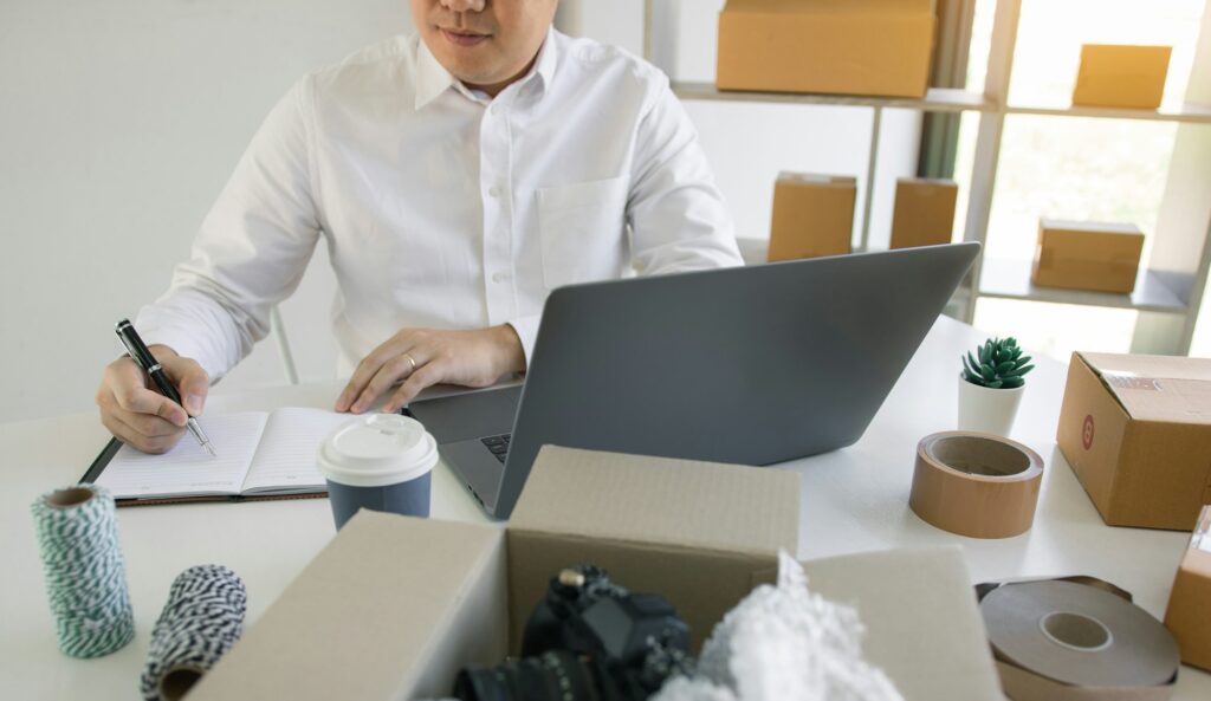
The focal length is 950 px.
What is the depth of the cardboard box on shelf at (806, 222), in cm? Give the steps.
Endpoints: (770, 217), (854, 216)
Actual span ≈ 19.5 cm
Span in pixels = √((854 − 770)² + (217 − 216)²) = 84 px
Distance = focal length × actual span ÷ span in pixels = 950 × 19.5 ÷ 84 = 220.5 cm
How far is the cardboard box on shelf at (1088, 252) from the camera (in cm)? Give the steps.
Endpoints: (1035, 252), (1140, 261)
Actual span ≈ 25.0 cm
Span in pixels = √((1140 − 1035)² + (261 − 252)²) = 105 px
Distance = focal length × actual span ÷ span in pixels = 950 × 25.0 ÷ 105 = 226.2 cm
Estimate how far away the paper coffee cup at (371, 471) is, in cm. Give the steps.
Endpoints: (318, 459), (438, 459)
Actual span ≈ 9.4 cm
Span in pixels = 438 − 318 = 120 px
Distance = focal length × actual span ÷ span in pixels = 950 × 9.4 ÷ 120 = 74.4 cm
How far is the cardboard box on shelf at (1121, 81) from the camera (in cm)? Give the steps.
Endpoints: (1075, 76), (1167, 76)
Actual span ≈ 20.0 cm
Span in pixels = 1167 − 1075 = 92 px
Distance = focal length × actual span ÷ span in pixels = 950 × 20.0 ÷ 92 = 206.5 cm
